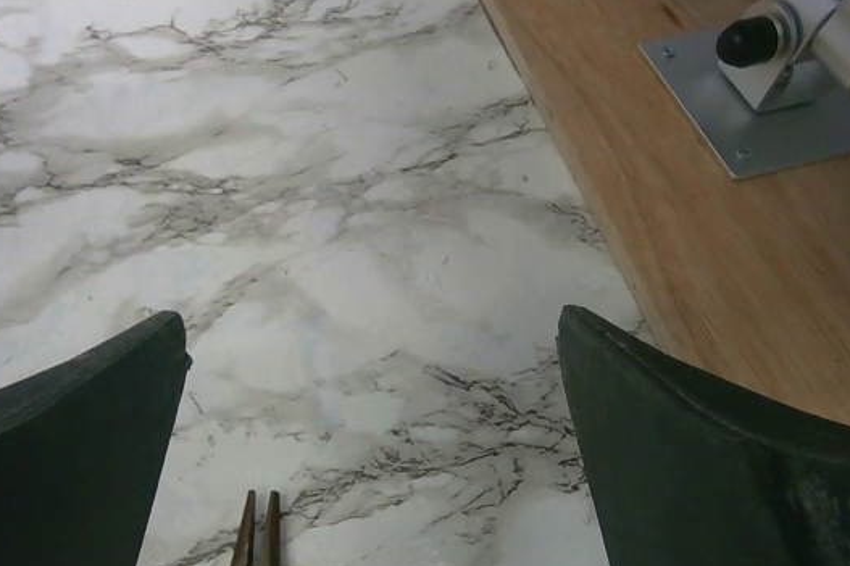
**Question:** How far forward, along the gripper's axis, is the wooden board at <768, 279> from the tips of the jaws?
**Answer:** 3.1 inches more.

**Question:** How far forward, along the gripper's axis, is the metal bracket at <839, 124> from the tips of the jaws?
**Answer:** 6.4 inches more.

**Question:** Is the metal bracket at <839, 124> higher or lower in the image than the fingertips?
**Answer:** The metal bracket at <839, 124> is higher in the image.

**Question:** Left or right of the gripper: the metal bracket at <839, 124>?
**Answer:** I'd say right.

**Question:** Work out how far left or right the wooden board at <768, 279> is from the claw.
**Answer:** My estimate is 6.6 inches to the right.

